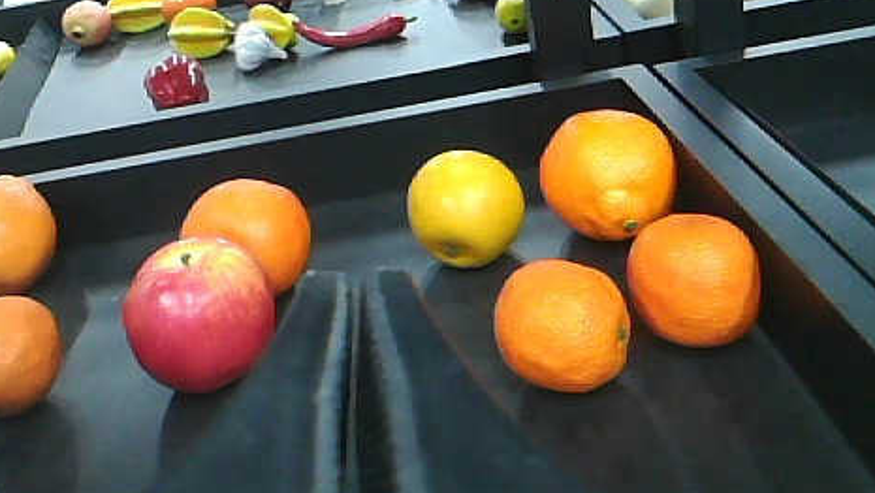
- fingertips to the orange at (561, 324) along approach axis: 0.33 m
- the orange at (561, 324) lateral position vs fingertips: Right: 0.11 m
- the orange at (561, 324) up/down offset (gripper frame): Down: 0.22 m
